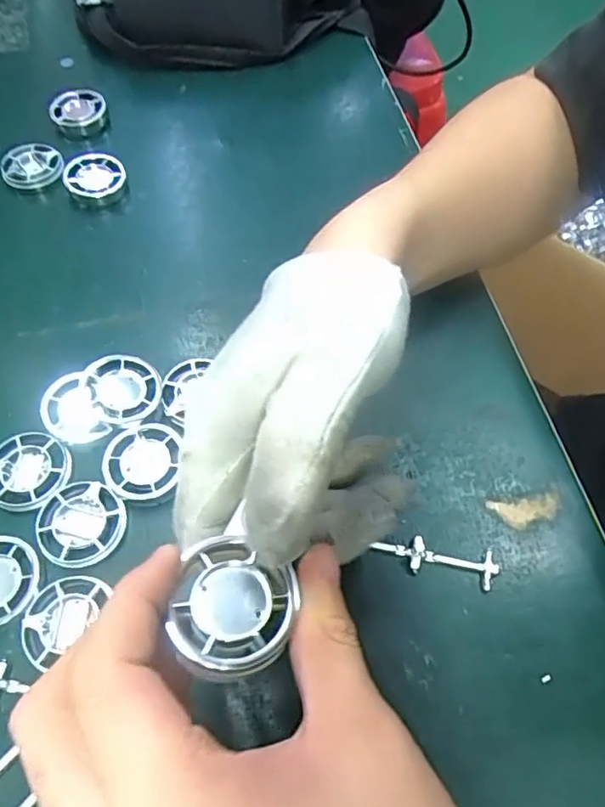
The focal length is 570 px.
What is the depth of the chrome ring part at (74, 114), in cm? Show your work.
Endpoints: (48, 114), (108, 114)
True size ~ 4.3 cm
Size in pixels = 108 - 48 = 60 px
Distance from the camera = focal length * true size / size in pixels = 570 * 4.3 / 60 = 40.9 cm
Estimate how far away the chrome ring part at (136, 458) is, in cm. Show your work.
Endpoints: (141, 424), (141, 502)
True size ~ 3.7 cm
Size in pixels = 502 - 424 = 78 px
Distance from the camera = focal length * true size / size in pixels = 570 * 3.7 / 78 = 27.0 cm
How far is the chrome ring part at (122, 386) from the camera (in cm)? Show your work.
Endpoints: (85, 383), (161, 383)
True size ~ 3.8 cm
Size in pixels = 161 - 85 = 76 px
Distance from the camera = focal length * true size / size in pixels = 570 * 3.8 / 76 = 28.5 cm
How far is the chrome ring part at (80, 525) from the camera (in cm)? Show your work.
Endpoints: (34, 527), (127, 526)
True size ~ 4.2 cm
Size in pixels = sqrt((127 - 34)**2 + (527 - 526)**2) = 93 px
Distance from the camera = focal length * true size / size in pixels = 570 * 4.2 / 93 = 25.7 cm
